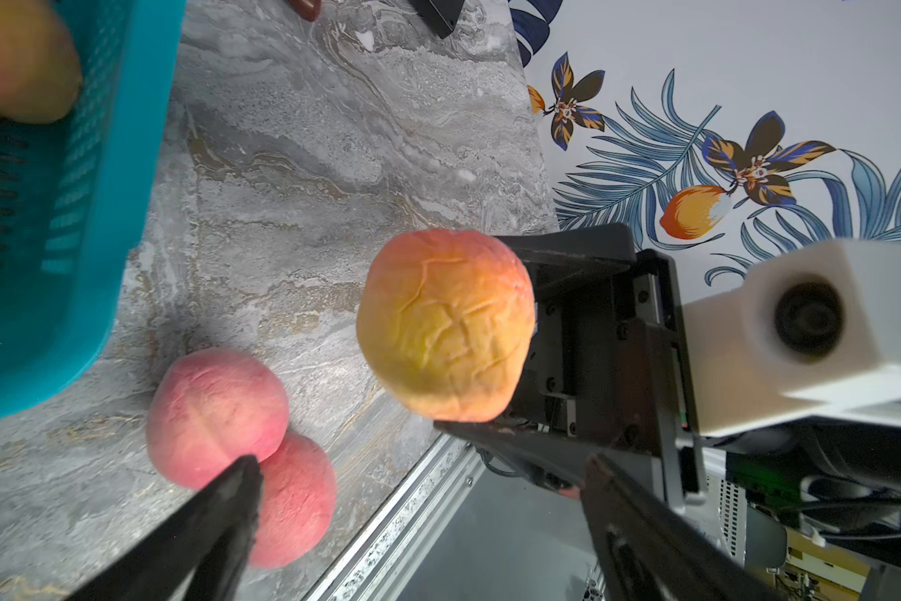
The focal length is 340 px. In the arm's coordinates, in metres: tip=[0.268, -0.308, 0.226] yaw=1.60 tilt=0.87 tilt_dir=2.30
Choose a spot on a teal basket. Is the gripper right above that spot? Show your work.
Teal basket: at (37, 280)
Going straight down, the gripper lands at: (261, 382)
Offset right in the image ~ -0.096 m
Offset up in the image ~ 0.057 m
Image right, in the arm's axes = (cos(yaw), sin(yaw)) = (cos(1.60), sin(1.60)) = (-0.029, 1.000)
Image up, in the arm's axes = (-sin(yaw), cos(yaw)) = (-1.000, -0.029)
Move = offset right * image right + offset up * image up = -0.096 * (-0.029, 1.000) + 0.057 * (-1.000, -0.029) = (-0.054, -0.098) m
New position = tip + move = (0.268, -0.308) + (-0.054, -0.098) = (0.214, -0.406) m
Distance to move = sqrt((-0.054)**2 + (-0.098)**2) = 0.112 m
Lined up (within 0.02 m)? 0.112 >= 0.02, so no
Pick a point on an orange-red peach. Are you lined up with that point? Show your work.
Orange-red peach: at (220, 403)
Going straight down, the gripper lands at: (261, 382)
Offset right in the image ~ -0.022 m
Offset up in the image ~ -0.006 m
Image right, in the arm's axes = (cos(yaw), sin(yaw)) = (cos(1.60), sin(1.60)) = (-0.029, 1.000)
Image up, in the arm's axes = (-sin(yaw), cos(yaw)) = (-1.000, -0.029)
Move = offset right * image right + offset up * image up = -0.022 * (-0.029, 1.000) + (-0.006) * (-1.000, -0.029) = (0.007, -0.022) m
New position = tip + move = (0.268, -0.308) + (0.007, -0.022) = (0.275, -0.330) m
Distance to move = sqrt(0.007**2 + (-0.022)**2) = 0.023 m
Lined up (within 0.02 m)? 0.023 >= 0.02, so no
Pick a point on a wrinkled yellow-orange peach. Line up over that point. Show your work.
Wrinkled yellow-orange peach: at (447, 316)
Going straight down, the gripper lands at: (261, 382)
Offset right in the image ~ 0.014 m
Offset up in the image ~ 0.042 m
Image right, in the arm's axes = (cos(yaw), sin(yaw)) = (cos(1.60), sin(1.60)) = (-0.029, 1.000)
Image up, in the arm's axes = (-sin(yaw), cos(yaw)) = (-1.000, -0.029)
Move = offset right * image right + offset up * image up = 0.014 * (-0.029, 1.000) + 0.042 * (-1.000, -0.029) = (-0.042, 0.013) m
New position = tip + move = (0.268, -0.308) + (-0.042, 0.013) = (0.226, -0.295) m
Distance to move = sqrt((-0.042)**2 + 0.013**2) = 0.044 m
Lined up to begin with (within 0.02 m)? 0.044 >= 0.02, so no
